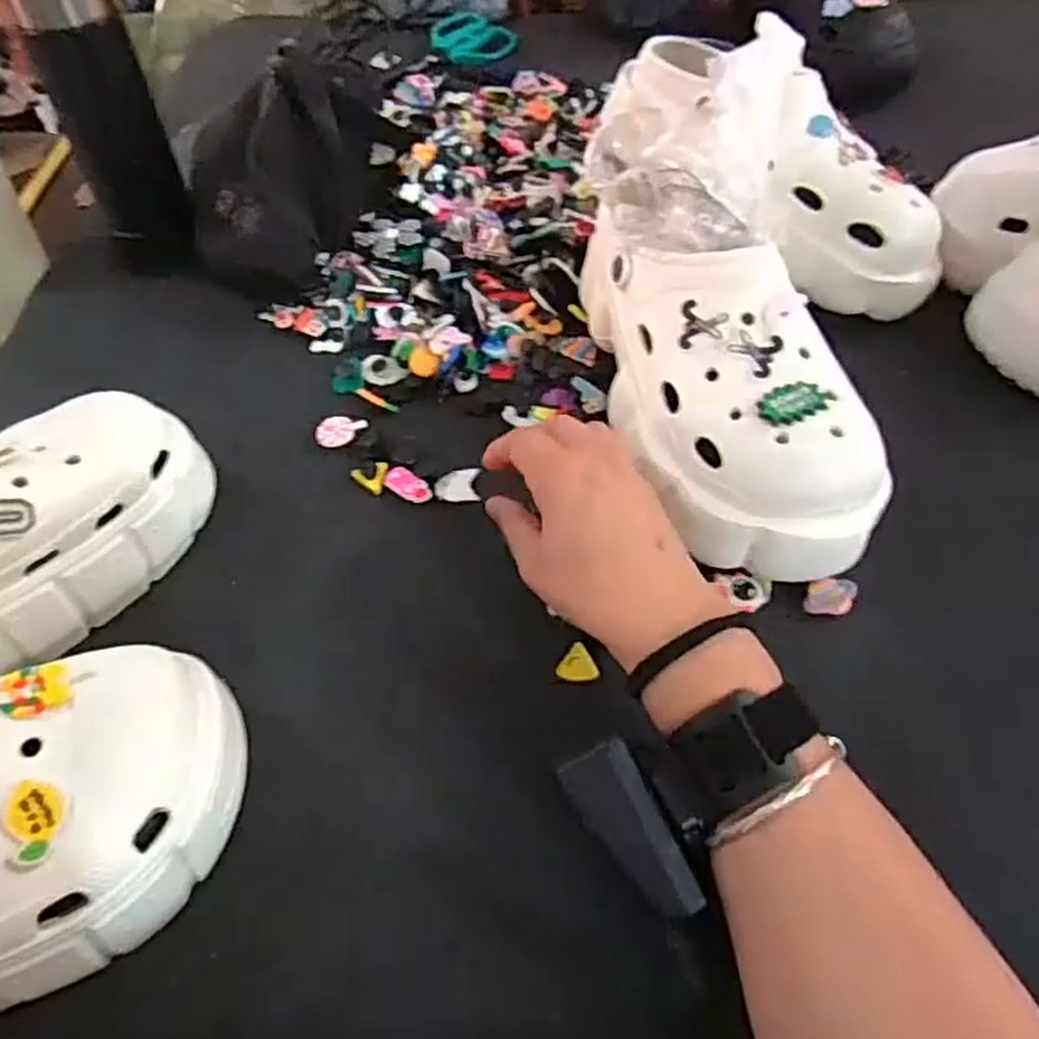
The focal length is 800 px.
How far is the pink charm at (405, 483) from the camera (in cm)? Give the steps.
Edge pixels: (385, 472), (431, 500)
True size ≈ 3.2 cm
Size in pixels = sqrt((431 - 385)^2 + (500 - 472)^2) = 54 px
Depth = focal length * true size / size in pixels = 800 * 3.2 / 54 = 47.4 cm
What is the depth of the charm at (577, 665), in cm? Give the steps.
Edge pixels: (554, 670), (600, 670)
True size ≈ 2.3 cm
Size in pixels = 600 - 554 = 46 px
Depth = focal length * true size / size in pixels = 800 * 2.3 / 46 = 40.0 cm
